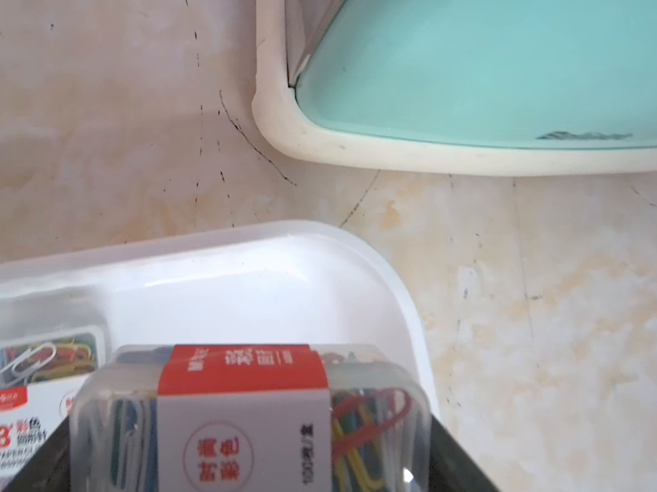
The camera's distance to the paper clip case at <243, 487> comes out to 78 mm.
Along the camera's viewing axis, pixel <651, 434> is 280 mm out.
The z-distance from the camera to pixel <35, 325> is 172 mm.
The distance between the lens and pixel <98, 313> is 182 mm.
